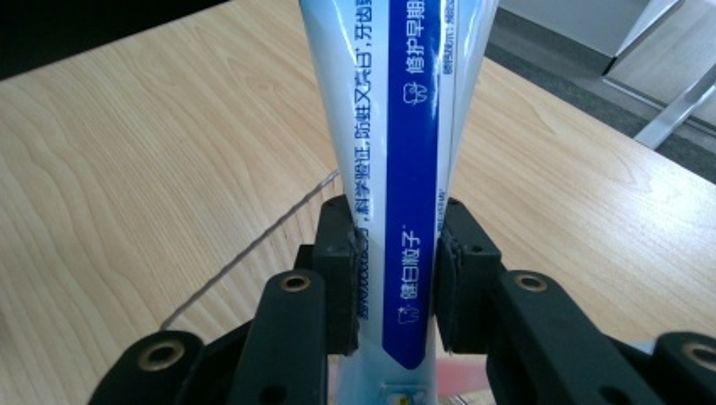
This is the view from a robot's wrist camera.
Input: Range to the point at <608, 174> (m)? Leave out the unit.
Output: 0.287
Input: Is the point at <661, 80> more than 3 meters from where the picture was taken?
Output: no
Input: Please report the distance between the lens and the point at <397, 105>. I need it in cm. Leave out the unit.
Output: 7.7
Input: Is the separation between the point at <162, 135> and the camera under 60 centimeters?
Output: yes
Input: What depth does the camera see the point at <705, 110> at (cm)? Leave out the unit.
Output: 123.4
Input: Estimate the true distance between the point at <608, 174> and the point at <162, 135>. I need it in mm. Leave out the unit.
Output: 363
